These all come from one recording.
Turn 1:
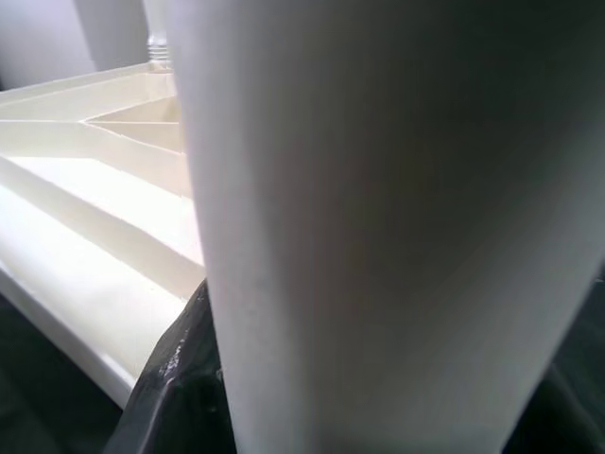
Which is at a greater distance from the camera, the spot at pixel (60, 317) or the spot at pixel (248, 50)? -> spot at pixel (60, 317)
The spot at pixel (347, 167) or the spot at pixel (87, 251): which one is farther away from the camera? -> spot at pixel (87, 251)
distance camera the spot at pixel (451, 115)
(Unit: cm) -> 4.2
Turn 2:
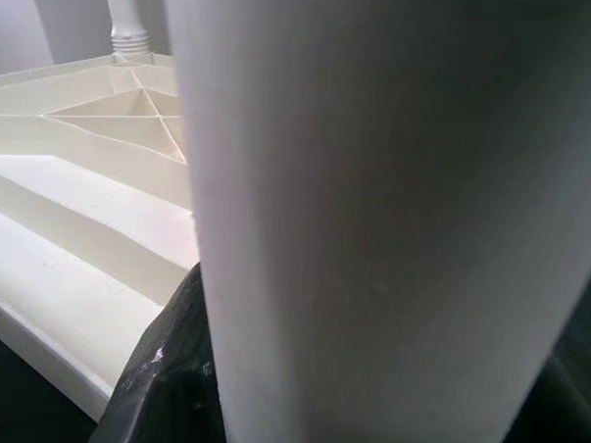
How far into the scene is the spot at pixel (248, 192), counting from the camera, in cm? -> 5.4
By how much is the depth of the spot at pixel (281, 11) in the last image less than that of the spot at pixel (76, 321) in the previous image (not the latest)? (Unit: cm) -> 12.8
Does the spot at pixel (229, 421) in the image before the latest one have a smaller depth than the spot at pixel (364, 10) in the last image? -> No
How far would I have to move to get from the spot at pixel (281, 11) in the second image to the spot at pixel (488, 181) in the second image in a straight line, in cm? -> 3.2
